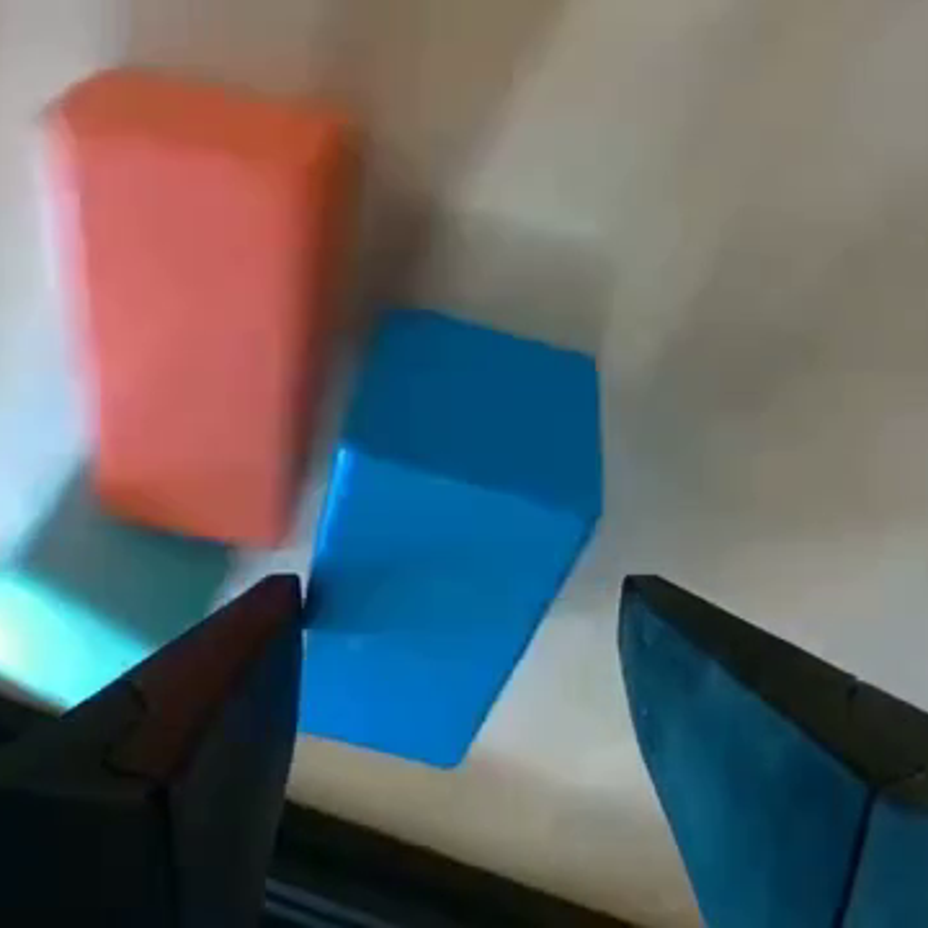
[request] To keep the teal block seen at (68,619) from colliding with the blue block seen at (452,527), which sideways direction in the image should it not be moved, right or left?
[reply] right
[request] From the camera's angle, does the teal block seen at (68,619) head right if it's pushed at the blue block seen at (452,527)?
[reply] yes
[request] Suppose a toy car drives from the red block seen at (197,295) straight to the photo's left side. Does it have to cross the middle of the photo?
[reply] no
